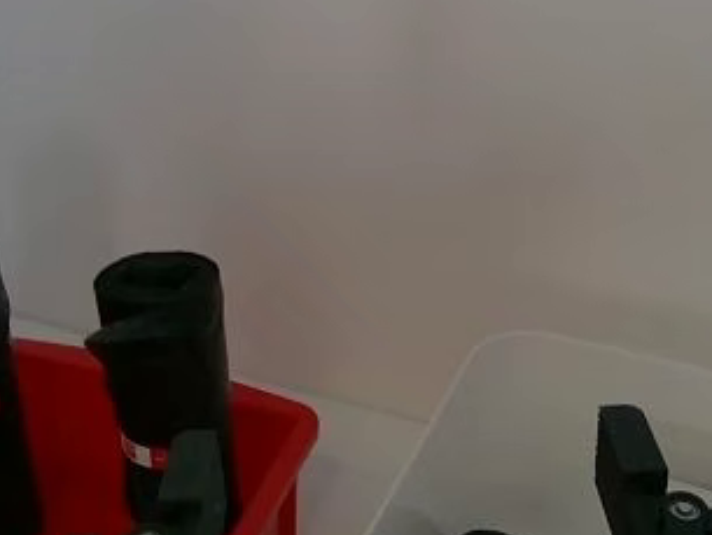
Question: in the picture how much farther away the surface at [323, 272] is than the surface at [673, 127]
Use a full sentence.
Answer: Seen from the camera, the surface at [323, 272] lies further off than the surface at [673, 127] by about 10.7 centimetres.

